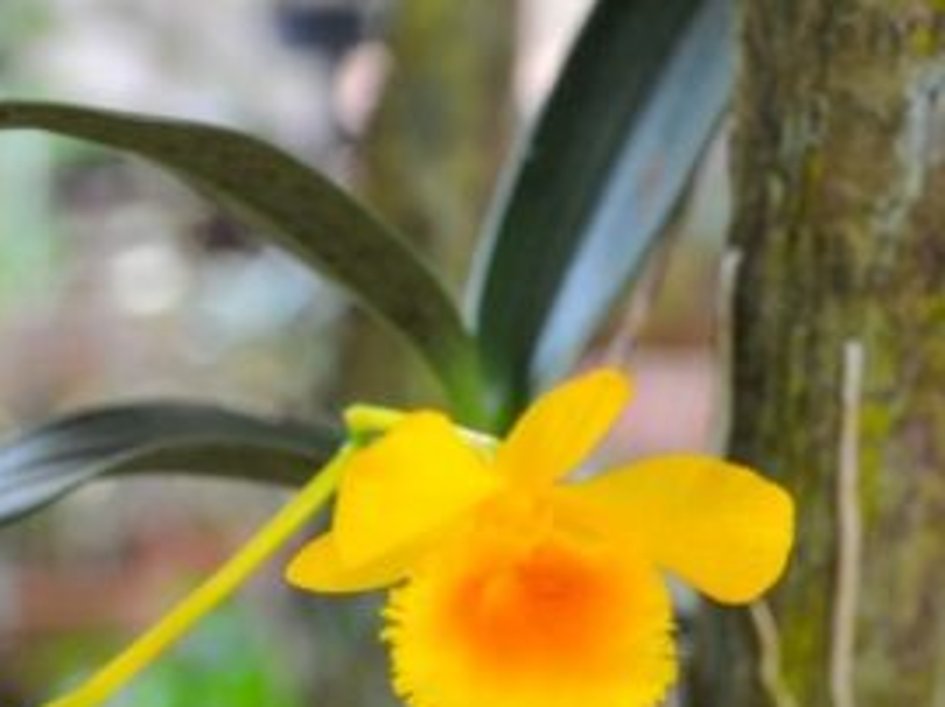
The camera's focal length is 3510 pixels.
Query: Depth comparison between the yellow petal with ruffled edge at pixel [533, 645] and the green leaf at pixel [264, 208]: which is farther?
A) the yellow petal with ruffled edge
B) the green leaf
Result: B
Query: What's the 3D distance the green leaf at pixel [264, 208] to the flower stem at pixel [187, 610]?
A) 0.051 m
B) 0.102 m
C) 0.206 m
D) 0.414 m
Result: A
